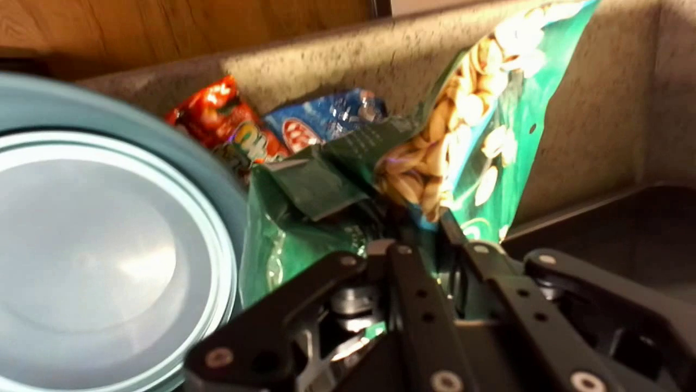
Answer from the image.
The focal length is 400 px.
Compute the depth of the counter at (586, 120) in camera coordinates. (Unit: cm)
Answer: 47.9
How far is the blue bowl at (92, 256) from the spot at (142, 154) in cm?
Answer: 9.6
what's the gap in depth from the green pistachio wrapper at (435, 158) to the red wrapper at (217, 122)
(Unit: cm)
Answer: 16.3
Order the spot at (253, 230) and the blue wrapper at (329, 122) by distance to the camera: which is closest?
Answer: spot at (253, 230)
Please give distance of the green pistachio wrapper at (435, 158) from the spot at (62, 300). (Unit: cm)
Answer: 31.3
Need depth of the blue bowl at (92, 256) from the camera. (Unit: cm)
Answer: 30.2
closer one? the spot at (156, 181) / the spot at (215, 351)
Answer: spot at (215, 351)
